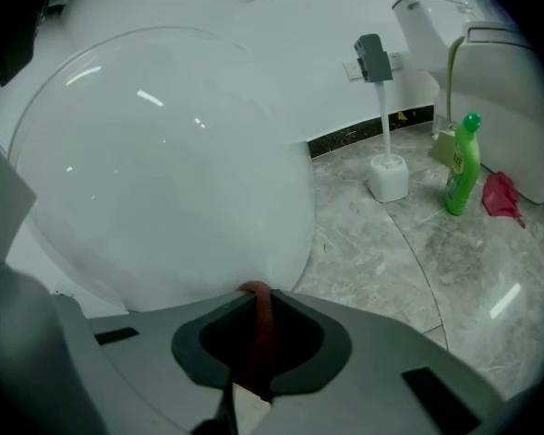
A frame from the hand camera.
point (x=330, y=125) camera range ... 60.0 cm
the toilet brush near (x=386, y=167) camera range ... 29.2 cm
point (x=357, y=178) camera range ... 44.7 cm
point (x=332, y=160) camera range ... 60.6 cm
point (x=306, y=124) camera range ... 61.2 cm
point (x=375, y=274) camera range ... 23.4 cm
